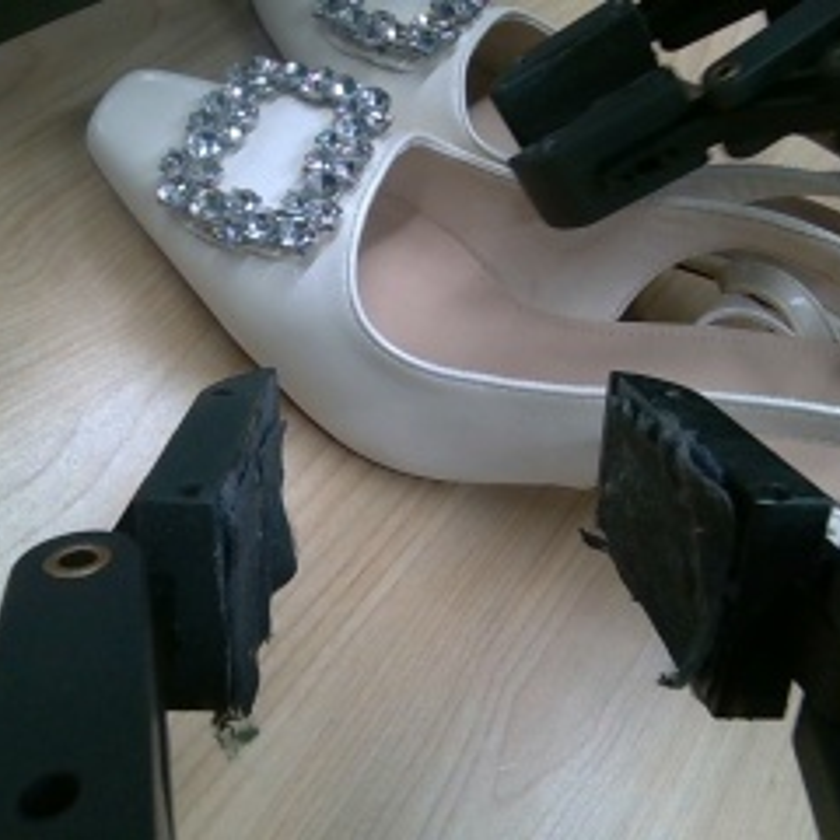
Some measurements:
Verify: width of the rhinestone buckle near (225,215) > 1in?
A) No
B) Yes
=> B)
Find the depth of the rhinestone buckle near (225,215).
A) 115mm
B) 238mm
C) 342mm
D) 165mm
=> D)
